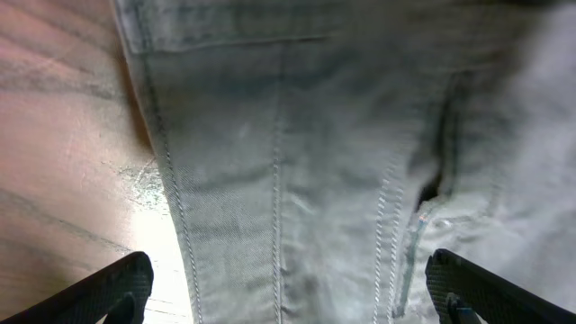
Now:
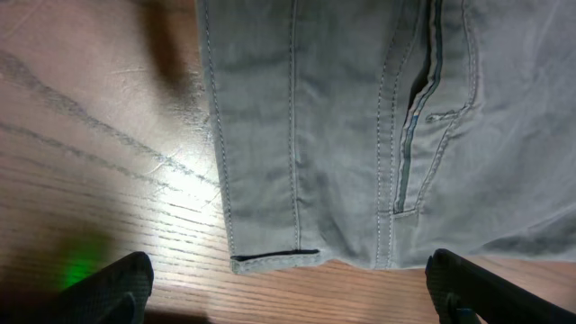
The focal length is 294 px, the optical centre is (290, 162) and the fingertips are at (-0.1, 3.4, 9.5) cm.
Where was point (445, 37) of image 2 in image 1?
[463, 149]
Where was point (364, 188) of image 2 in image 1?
[359, 294]
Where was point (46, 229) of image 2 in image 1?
out of view
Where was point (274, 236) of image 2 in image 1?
out of view
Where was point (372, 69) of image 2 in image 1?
[374, 174]
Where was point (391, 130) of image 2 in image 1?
[393, 234]
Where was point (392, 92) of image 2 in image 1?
[396, 194]
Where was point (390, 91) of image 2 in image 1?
[393, 193]
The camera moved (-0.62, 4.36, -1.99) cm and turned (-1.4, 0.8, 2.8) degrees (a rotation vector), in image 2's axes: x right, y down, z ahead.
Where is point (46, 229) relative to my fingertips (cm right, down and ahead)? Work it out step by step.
Same point in image 1: out of view, so can't triangulate
Estimated depth ≈ 15.2 cm
Right of the camera ≈ -12.8 cm
Down from the camera ≈ 3.5 cm
From the fingertips = (right, down, depth) - fingertips = (-12.8, 3.5, 15.2) - (-0.1, 3.4, 9.5) = (-12.7, 0.1, 5.7) cm
Between the fingers? no
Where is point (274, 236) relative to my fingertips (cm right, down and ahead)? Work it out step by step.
Same point in image 1: out of view, so can't triangulate
Estimated depth ≈ 18.6 cm
Right of the camera = (x - centre x) × depth / focal length = (274 - 290) × 18.6 / 294 = -1.0 cm
Down from the camera = (y - centre y) × depth / focal length = (236 - 162) × 18.6 / 294 = 4.7 cm
From the fingertips = (right, down, depth) - fingertips = (-1.0, 4.7, 18.6) - (-0.1, 3.4, 9.5) = (-0.9, 1.3, 9.1) cm
Between the fingers? no
